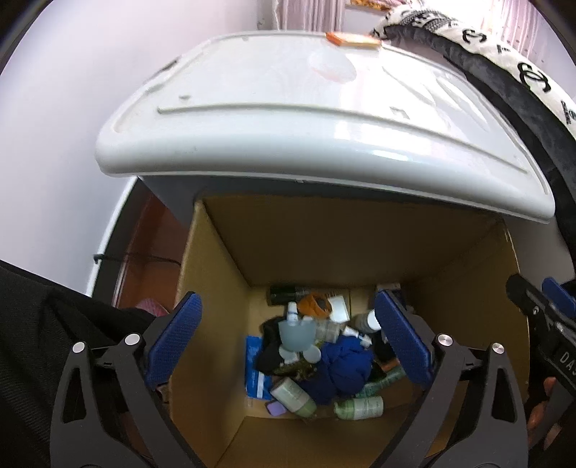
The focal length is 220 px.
Q: Please report the distance between the lens and pixel <243, 394>. I need it in cm. Digits only.
A: 32.3
Q: I'd like the distance from the camera to pixel <287, 129>. I need it in cm. Digits only.
A: 15.0
Q: pixel <344, 57> further than 10 cm from cam
Reply YES or NO.
A: YES.
Q: Between pixel <281, 109> and pixel <245, 58>, which is further from where the shot was taken?
A: pixel <245, 58>
Q: Pixel <281, 109> and pixel <182, 369>: distance? I need it in cm. Digits only.
A: 22.6
Q: So how far away from us is pixel <182, 369> in this picture? I need it in cm. Digits only.
A: 12.9
